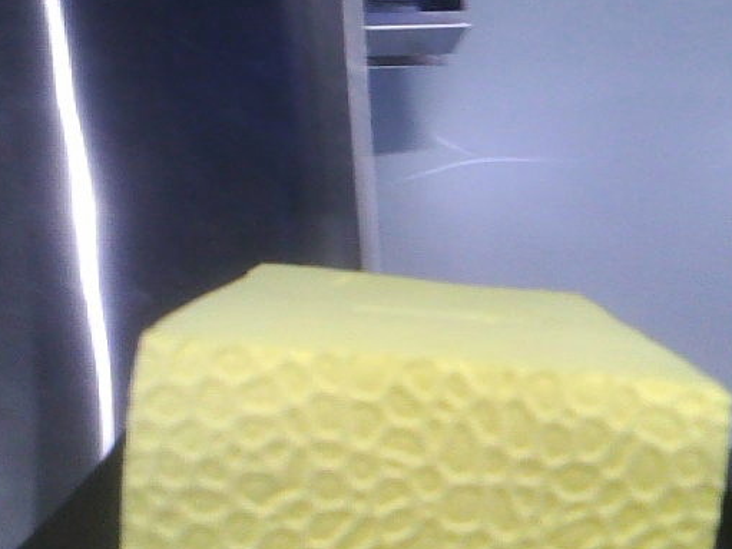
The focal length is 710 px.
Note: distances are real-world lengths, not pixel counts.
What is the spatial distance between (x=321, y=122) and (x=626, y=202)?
83.4cm

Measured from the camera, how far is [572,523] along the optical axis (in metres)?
0.079

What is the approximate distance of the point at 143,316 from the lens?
26.6cm

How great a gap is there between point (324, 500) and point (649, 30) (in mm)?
1080

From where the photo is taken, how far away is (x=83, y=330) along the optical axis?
0.266 meters

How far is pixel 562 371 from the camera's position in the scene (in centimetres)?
7.7

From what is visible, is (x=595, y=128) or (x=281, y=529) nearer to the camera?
(x=281, y=529)

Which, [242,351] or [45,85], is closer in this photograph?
[242,351]

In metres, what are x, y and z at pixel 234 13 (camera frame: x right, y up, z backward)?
(-0.050, 0.099, -0.272)

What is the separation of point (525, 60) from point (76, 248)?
2.849 ft

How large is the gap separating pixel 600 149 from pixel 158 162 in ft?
2.818

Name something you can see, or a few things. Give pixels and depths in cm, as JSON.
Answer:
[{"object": "yellow foam block", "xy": [417, 470], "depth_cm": 7.9}]

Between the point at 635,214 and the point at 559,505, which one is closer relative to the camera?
the point at 559,505

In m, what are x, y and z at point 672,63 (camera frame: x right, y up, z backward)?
(0.443, 0.305, -1.004)

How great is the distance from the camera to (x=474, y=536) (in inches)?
3.15

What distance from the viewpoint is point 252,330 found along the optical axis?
0.083 m

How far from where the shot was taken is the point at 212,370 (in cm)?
7.8

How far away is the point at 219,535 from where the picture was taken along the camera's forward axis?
0.259ft
